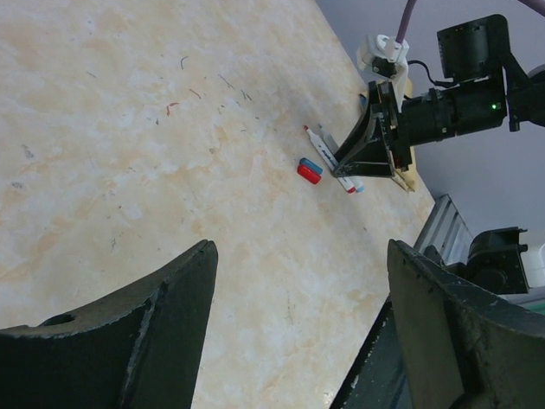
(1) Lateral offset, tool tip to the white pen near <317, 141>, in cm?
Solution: Just about 2.1 cm right.
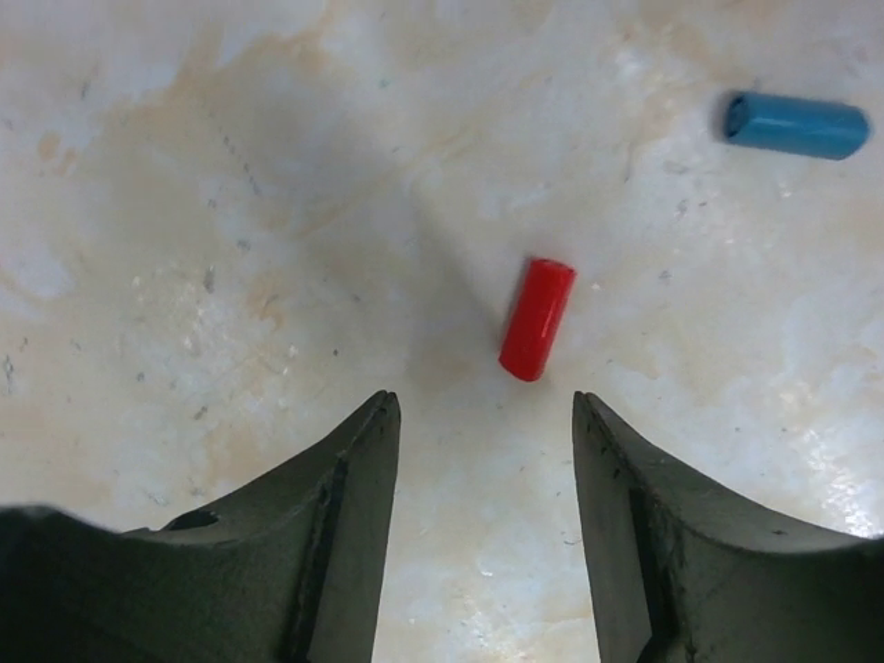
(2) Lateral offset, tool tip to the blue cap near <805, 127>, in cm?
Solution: Just about 7.5 cm right.
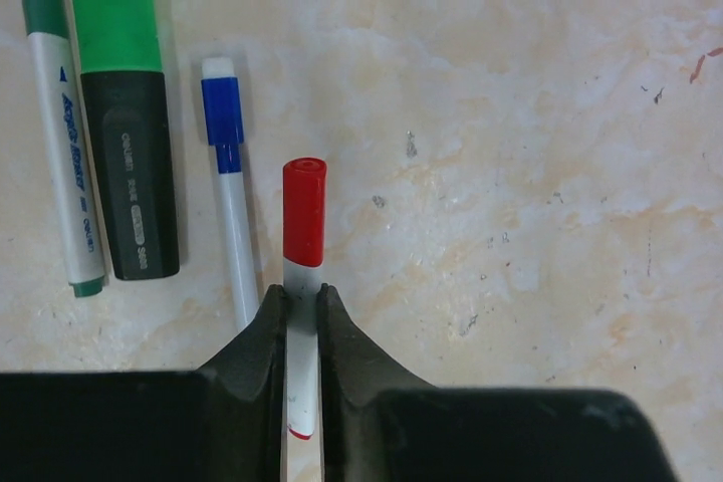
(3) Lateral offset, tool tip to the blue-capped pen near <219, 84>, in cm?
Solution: Just about 3.0 cm left.
